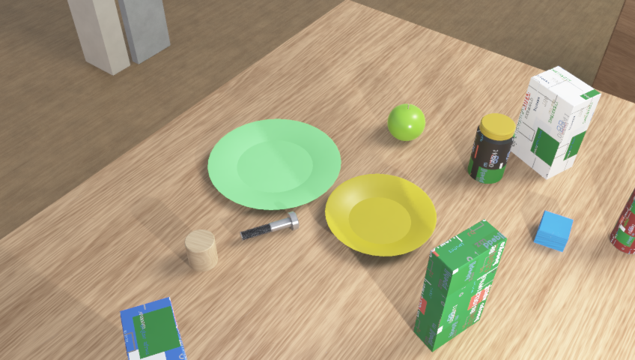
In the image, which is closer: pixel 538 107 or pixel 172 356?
pixel 172 356

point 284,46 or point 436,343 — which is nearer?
point 436,343

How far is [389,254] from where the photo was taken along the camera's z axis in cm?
96.1

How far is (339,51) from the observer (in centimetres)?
140.8

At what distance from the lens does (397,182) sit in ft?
3.544

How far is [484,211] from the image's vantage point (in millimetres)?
1059

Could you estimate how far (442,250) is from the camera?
75.8 centimetres

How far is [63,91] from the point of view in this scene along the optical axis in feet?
8.034

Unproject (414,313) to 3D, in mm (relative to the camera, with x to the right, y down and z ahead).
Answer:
(143, 196, 912)

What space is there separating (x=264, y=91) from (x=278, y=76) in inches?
2.36

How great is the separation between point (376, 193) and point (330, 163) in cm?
10.5

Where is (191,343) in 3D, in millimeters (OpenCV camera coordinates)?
(-179, 231, 875)

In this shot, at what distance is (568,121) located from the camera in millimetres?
1020

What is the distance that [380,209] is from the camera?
41.51 inches

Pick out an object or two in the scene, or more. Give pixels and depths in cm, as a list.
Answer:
- plate (274,164): 113.3 cm
- box (457,283): 76.7 cm

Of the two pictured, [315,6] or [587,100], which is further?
[315,6]

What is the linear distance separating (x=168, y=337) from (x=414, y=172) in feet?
1.970

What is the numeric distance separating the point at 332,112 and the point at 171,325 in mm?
675
